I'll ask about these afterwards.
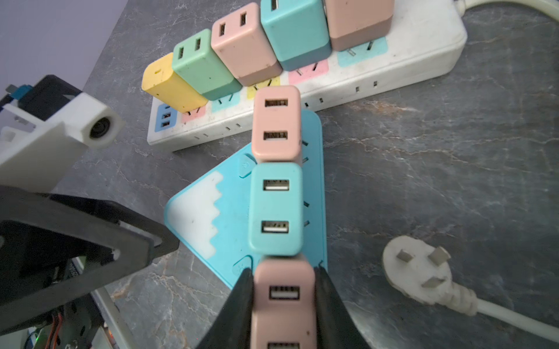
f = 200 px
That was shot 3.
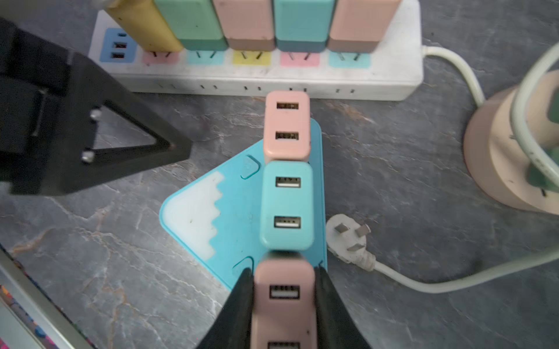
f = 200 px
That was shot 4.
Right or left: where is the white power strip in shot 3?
right
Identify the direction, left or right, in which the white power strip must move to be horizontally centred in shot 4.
left
